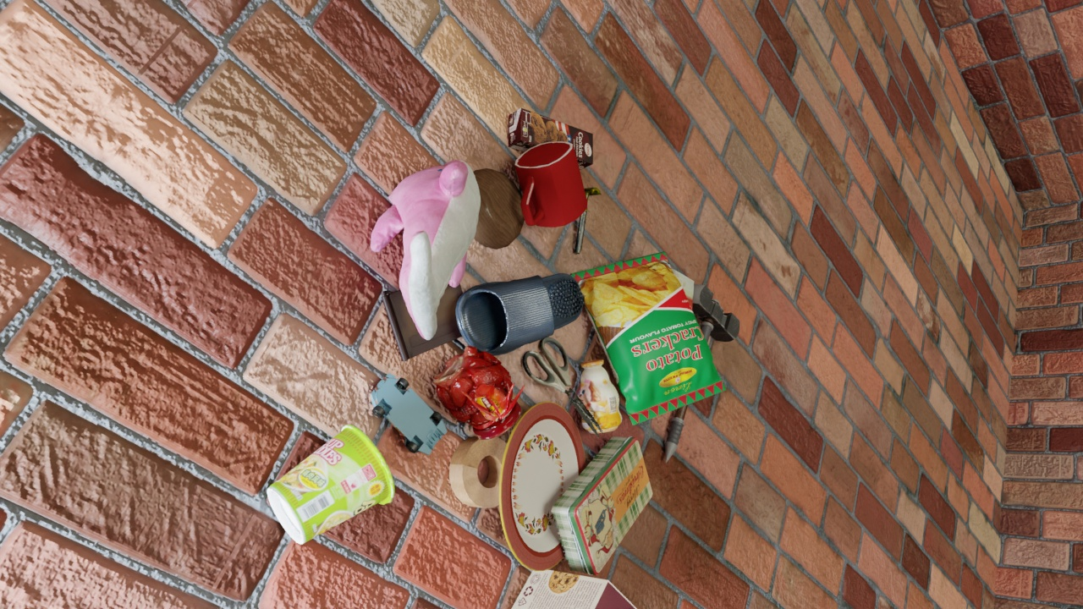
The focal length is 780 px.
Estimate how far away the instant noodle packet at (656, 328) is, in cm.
123.7
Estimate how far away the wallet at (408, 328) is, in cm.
100.6
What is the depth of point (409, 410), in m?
0.942
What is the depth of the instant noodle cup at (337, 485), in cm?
84.3
